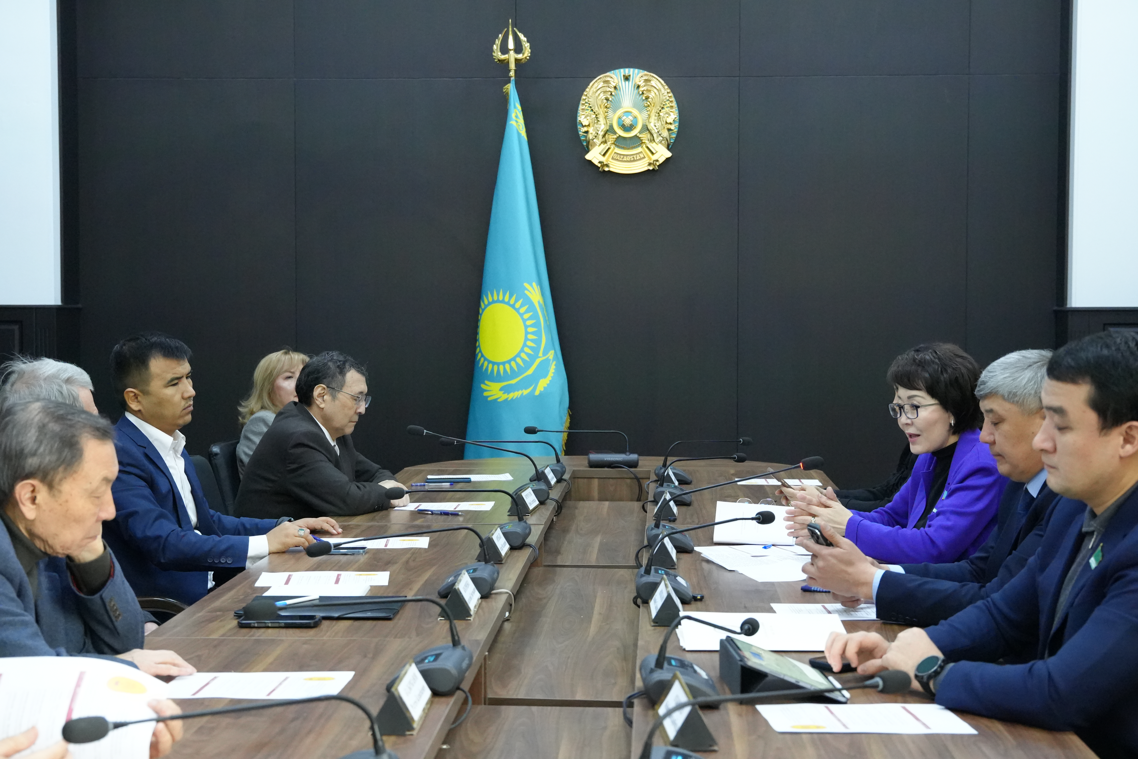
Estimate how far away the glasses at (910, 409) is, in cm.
500.4
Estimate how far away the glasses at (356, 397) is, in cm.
596.2
